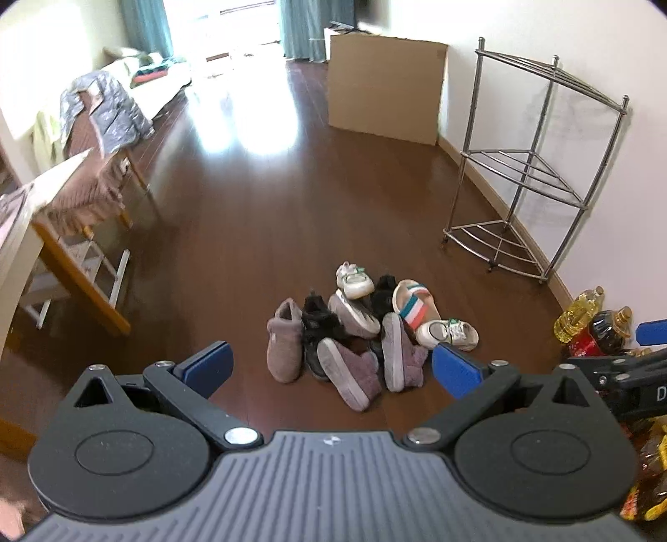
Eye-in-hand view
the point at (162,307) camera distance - 3.8 ft
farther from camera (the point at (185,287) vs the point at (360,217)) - the point at (360,217)
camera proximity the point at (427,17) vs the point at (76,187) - the point at (76,187)
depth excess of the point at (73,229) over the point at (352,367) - 1.6 ft
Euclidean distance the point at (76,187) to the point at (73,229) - 1.1 ft
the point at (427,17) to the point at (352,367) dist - 6.9 ft
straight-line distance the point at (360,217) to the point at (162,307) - 3.2 ft
